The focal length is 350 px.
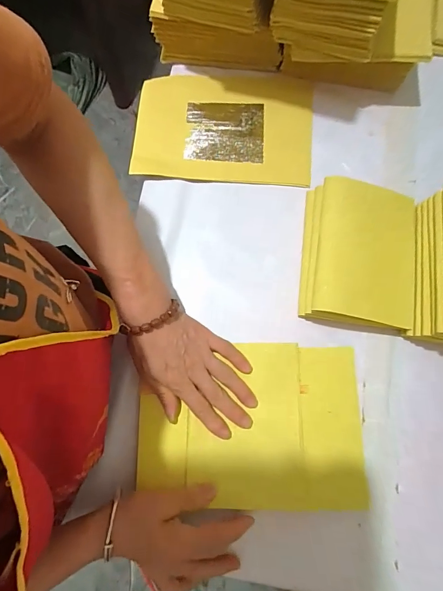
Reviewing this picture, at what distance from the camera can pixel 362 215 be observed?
1.312 ft

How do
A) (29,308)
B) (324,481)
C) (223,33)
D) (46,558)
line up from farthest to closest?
(223,33)
(324,481)
(46,558)
(29,308)

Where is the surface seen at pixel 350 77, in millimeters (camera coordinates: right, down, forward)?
(173, -291, 470)

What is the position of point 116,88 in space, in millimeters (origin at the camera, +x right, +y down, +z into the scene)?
(-506, -997, 1691)

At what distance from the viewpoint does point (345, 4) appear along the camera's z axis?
0.36 m

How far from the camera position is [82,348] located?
0.808 ft

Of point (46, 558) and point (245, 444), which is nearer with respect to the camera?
point (46, 558)

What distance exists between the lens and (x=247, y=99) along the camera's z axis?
48.0 centimetres

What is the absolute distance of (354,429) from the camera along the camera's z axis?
356 mm

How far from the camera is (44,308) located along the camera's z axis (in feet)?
0.64

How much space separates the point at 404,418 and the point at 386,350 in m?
0.08

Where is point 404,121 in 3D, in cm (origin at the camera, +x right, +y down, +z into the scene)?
(24.8, -23.6, 47.6)

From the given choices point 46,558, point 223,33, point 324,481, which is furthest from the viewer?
point 223,33

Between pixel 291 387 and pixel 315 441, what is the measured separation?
5.7 cm

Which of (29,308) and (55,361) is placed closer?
(29,308)

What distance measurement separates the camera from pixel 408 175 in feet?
1.49

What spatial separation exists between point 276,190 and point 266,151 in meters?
0.06

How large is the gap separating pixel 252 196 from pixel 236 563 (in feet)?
1.33

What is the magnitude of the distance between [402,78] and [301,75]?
0.426 feet

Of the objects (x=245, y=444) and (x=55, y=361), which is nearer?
(x=55, y=361)

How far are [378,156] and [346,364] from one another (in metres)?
0.28

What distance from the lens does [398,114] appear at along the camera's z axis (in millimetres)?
478

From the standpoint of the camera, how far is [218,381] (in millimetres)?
356
